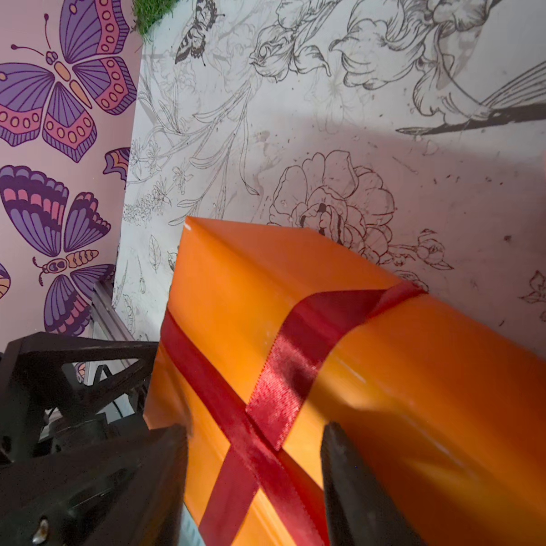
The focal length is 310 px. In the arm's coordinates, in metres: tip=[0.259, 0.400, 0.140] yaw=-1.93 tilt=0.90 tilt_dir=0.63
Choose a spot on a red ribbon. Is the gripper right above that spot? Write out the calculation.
Red ribbon: pixel (255, 423)
Going straight down, the gripper lands at: (292, 421)
Offset right in the picture ≈ -0.019 m
Offset up in the picture ≈ -0.007 m
Picture right, in the arm's axes = (cos(yaw), sin(yaw)) = (cos(-1.93), sin(-1.93)) = (-0.352, -0.936)
Picture up, in the arm's axes = (-sin(yaw), cos(yaw)) = (0.936, -0.352)
Move = offset right × picture right + offset up × picture up = -0.019 × (-0.352, -0.936) + (-0.007) × (0.936, -0.352) = (0.000, 0.020) m
Target = tip + move = (0.259, 0.400) + (0.000, 0.020) = (0.259, 0.420) m
Distance to move = √(0.000² + 0.020²) = 0.02000 m
Lined up (within 0.02 m)? 0.02000 ≥ 0.02, so no
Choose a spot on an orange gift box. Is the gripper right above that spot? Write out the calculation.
Orange gift box: pixel (494, 450)
Going straight down, the gripper lands at: (292, 421)
Offset right in the picture ≈ 0.056 m
Offset up in the picture ≈ 0.011 m, ignoring height (the point only appears below the landing spot because of the viewpoint)
Picture right, in the arm's axes = (cos(yaw), sin(yaw)) = (cos(-1.93), sin(-1.93)) = (-0.352, -0.936)
Picture up, in the arm's axes = (-sin(yaw), cos(yaw)) = (0.936, -0.352)
Move = offset right × picture right + offset up × picture up = 0.056 × (-0.352, -0.936) + 0.011 × (0.936, -0.352) = (-0.009, -0.056) m
Target = tip + move = (0.259, 0.400) + (-0.009, -0.056) = (0.250, 0.344) m
Distance to move = √((-0.009)² + (-0.056)²) = 0.057 m
Lined up (within 0.02 m)? 0.057 ≥ 0.02, so no
